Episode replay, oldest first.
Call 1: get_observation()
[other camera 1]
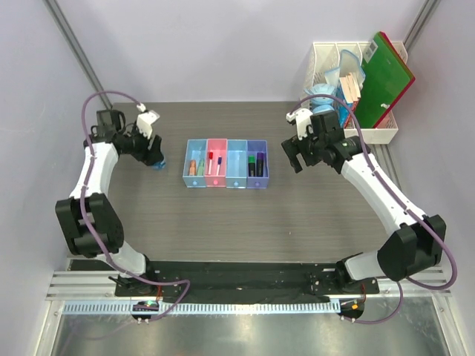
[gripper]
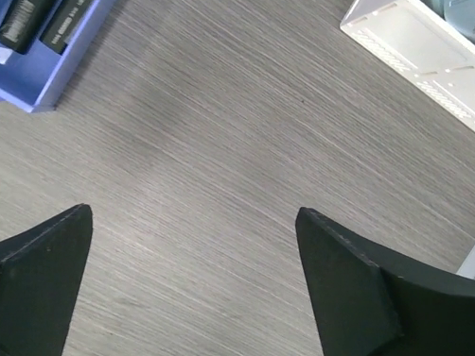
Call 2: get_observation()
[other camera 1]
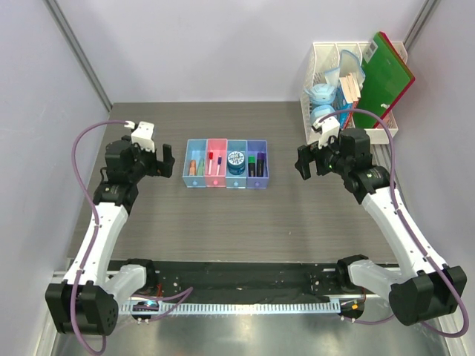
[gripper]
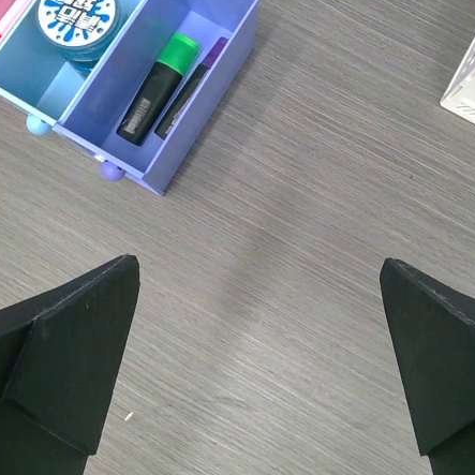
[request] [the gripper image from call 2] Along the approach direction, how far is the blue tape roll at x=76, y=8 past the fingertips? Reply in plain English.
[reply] 23.9 cm more.
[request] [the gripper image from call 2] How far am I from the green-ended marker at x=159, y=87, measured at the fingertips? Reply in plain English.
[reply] Estimated at 26.6 cm.
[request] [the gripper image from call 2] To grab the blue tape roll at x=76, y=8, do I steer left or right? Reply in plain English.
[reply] Left, judging by the image.
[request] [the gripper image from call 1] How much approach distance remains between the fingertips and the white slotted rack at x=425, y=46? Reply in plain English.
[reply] It's 17.7 cm.
